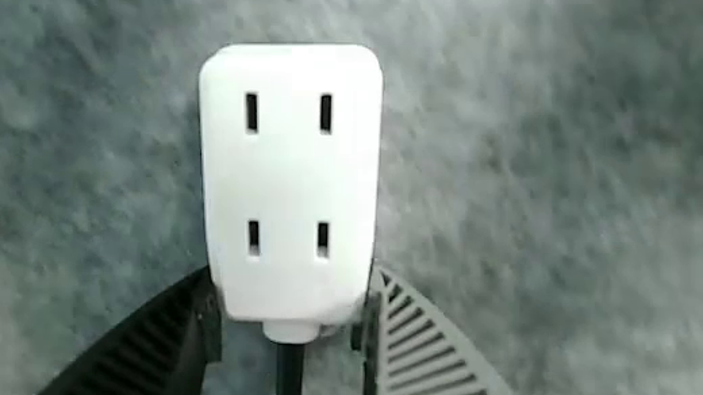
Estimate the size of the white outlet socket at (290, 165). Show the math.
Real size ≈ 5.6 cm
Opposite edges: (290, 45), (290, 342)
Size in the image = 342 - 45 = 297 px
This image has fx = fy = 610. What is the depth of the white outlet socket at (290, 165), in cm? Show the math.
Distance from the camera = focal length · real size / size in the image = 610 · 5.6 / 297 = 11.5 cm
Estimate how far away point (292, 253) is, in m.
0.11
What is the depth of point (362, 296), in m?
0.11
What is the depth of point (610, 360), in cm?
11.8
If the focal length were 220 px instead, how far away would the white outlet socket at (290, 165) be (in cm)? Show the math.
Distance from the camera = focal length · real size / size in the image = 220 · 5.6 / 297 = 4.1 cm
